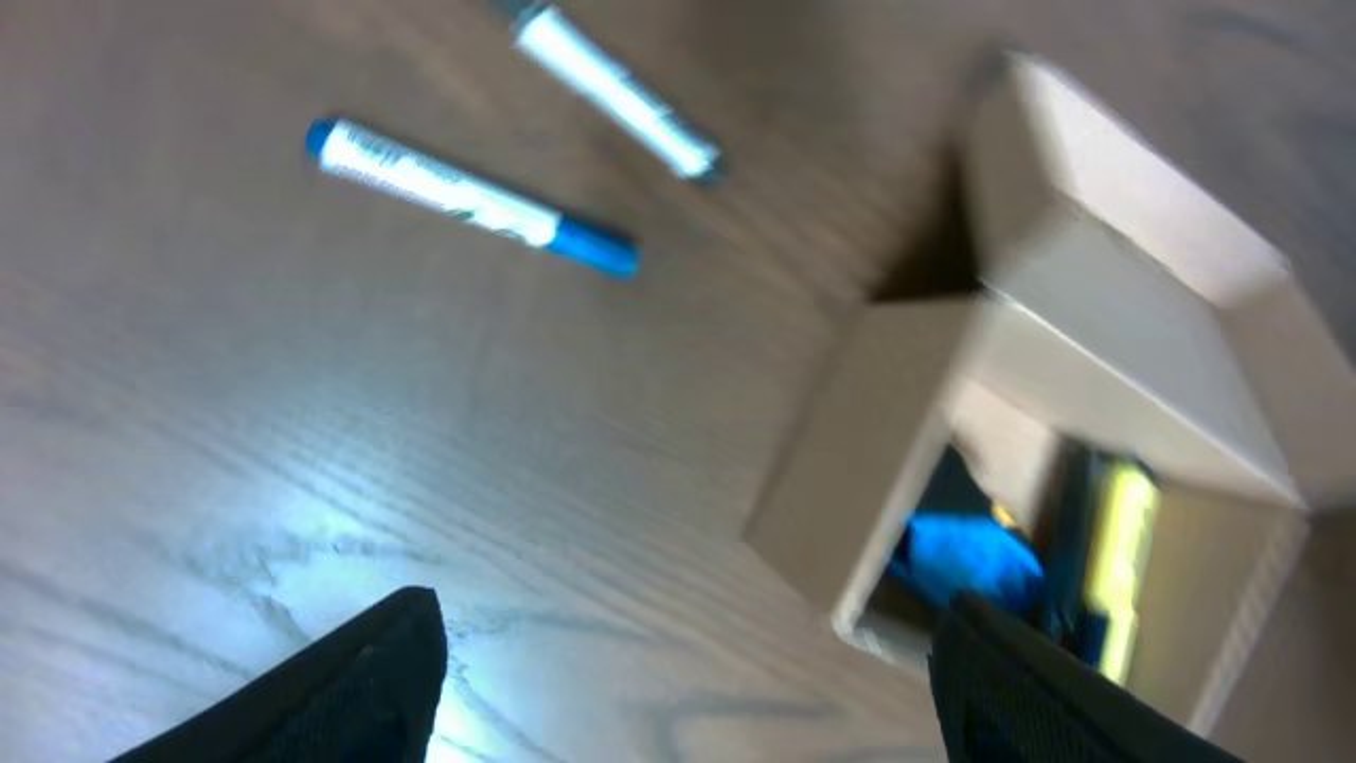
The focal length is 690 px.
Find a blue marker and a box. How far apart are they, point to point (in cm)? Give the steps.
Blue marker: at (361, 155), depth ≈ 27.4 cm
Box: at (1140, 342), depth ≈ 30.0 cm
Gap across the image ≈ 33.8 cm
Depth gap = 30.0 - 27.4 = 2.6 cm
Total distance = √(gap across the image² + depth gap²) = √(33.8² + 2.6²) = 33.9 cm
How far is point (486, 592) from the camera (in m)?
0.315
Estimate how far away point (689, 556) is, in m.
0.338
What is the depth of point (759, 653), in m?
0.352
